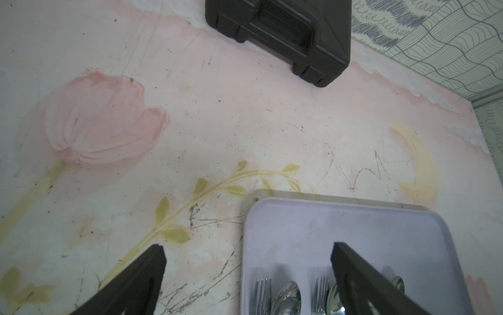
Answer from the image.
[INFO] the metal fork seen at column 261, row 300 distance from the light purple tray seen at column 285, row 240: 6.5 cm
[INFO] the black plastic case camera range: 26.4 cm
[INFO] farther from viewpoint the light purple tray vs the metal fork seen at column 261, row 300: The light purple tray
